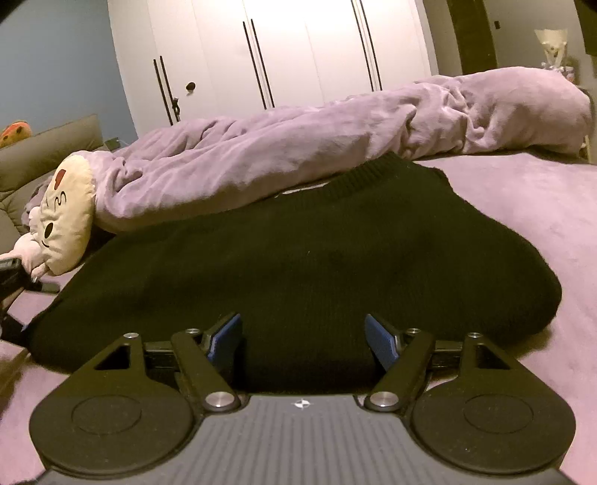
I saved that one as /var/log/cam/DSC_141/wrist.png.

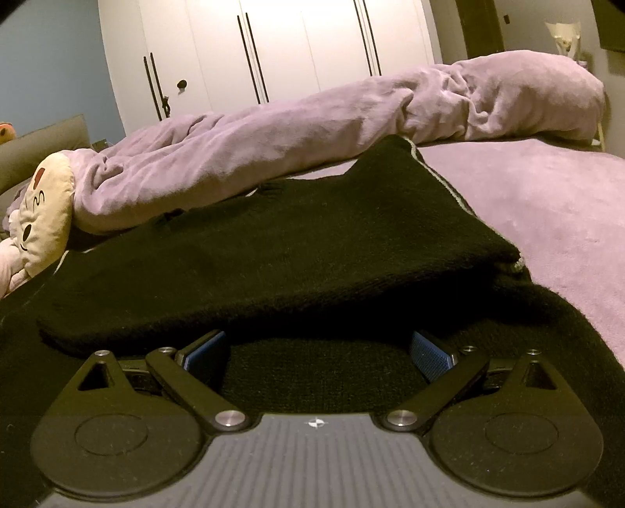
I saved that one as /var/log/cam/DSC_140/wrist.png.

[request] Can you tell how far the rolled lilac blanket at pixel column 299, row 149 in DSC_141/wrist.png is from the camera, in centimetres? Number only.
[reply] 44.9
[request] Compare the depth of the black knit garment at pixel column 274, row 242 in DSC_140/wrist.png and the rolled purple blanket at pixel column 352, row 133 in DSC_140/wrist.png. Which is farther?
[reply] rolled purple blanket
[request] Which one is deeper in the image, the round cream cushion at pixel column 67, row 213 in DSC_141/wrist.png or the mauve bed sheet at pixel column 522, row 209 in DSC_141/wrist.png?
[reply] round cream cushion
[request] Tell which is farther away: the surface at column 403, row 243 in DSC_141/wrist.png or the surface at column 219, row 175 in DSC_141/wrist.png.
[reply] surface at column 219, row 175 in DSC_141/wrist.png
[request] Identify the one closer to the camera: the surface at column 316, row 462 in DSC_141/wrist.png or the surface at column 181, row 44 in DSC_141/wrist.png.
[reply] surface at column 316, row 462 in DSC_141/wrist.png
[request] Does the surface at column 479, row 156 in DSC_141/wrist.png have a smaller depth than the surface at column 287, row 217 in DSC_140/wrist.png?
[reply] No
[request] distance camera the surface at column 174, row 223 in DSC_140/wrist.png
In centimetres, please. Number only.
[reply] 36.3
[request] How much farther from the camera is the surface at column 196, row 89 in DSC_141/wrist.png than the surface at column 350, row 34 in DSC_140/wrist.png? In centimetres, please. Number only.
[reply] 29.4
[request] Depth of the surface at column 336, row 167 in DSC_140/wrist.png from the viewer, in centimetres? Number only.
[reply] 43.4
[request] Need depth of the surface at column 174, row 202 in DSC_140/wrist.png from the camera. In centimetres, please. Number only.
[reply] 42.1
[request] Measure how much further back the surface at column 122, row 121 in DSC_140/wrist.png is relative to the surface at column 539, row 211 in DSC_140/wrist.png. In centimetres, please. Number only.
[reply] 162.5
